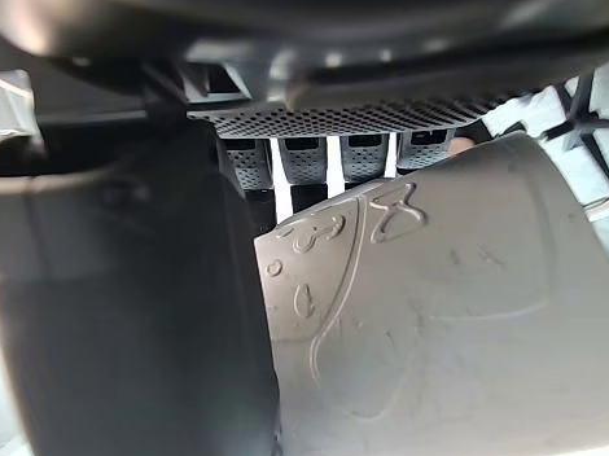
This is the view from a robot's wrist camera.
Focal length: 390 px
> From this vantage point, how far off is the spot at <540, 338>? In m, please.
~0.065 m
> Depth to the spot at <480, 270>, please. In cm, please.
~7.2 cm
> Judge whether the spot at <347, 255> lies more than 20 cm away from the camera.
No
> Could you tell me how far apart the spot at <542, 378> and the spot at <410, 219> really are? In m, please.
~0.038 m
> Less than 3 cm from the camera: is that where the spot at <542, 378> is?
No
